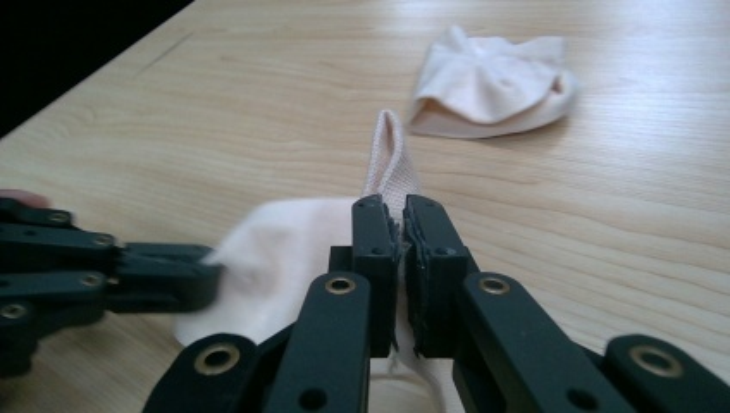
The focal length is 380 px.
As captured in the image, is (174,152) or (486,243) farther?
(174,152)

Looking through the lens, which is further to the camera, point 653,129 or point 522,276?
point 653,129

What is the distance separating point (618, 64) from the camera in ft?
0.77

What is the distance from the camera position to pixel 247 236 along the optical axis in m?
0.17

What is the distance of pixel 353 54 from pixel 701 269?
0.27 metres

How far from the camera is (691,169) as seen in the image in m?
0.17

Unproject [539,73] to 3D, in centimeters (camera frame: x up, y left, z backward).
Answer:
(7.5, -9.9, -21.0)

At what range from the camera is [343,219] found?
17.4cm

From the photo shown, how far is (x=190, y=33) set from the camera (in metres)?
0.43

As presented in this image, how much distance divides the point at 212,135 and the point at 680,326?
0.29 metres

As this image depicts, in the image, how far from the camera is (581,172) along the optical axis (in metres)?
0.19

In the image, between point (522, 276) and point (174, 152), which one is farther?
point (174, 152)

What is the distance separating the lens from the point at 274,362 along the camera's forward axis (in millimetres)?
61

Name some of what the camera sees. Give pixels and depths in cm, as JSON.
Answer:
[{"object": "narrow ribbed strip", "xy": [391, 159], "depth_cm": 16.4}]

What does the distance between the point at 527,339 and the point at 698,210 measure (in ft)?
0.53

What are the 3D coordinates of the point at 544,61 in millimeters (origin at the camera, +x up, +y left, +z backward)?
(84, -105, -216)

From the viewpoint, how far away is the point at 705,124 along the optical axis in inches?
7.48

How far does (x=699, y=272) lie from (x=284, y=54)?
1.078 ft
